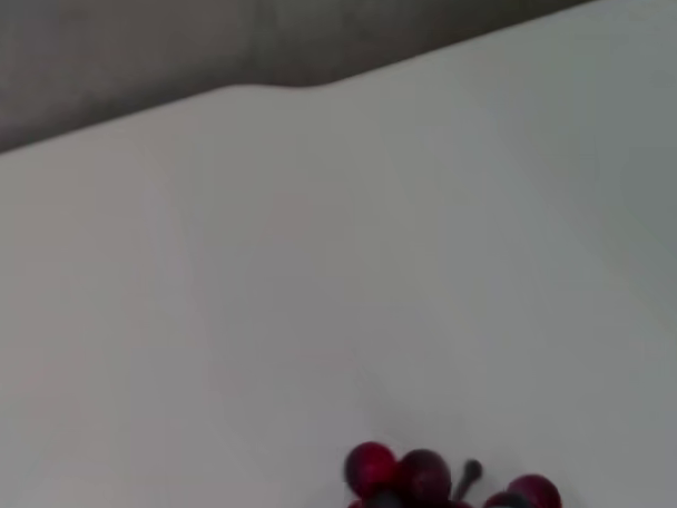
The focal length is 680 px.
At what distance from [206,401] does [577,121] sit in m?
0.233

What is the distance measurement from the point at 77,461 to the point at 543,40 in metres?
0.323

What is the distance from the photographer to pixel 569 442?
259mm

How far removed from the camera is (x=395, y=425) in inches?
10.44

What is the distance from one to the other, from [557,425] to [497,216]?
10.2 centimetres

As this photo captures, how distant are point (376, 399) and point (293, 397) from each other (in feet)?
0.110

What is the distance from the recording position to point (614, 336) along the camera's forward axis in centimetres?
28.5

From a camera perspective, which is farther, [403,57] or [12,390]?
[403,57]

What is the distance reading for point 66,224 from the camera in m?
0.325

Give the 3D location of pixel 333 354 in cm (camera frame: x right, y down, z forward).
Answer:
(-0.2, 4.2, 28.2)

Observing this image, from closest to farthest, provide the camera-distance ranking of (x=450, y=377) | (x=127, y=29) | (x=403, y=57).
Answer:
1. (x=450, y=377)
2. (x=127, y=29)
3. (x=403, y=57)

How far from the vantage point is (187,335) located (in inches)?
11.38

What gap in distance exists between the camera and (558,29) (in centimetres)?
39.6

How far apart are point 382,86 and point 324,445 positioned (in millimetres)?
201

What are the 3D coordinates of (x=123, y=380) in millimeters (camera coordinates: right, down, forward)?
(-88, 52, 279)

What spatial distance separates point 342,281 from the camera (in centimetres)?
30.2

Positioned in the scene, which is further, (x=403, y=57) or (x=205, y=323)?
(x=403, y=57)

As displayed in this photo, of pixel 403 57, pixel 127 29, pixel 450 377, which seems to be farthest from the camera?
pixel 403 57

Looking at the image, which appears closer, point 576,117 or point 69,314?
point 69,314

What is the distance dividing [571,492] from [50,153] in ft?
0.949

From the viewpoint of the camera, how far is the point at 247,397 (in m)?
0.272

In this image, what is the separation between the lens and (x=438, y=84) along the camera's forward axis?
37.1cm

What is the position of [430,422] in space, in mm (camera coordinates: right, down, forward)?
(36, 66, 265)
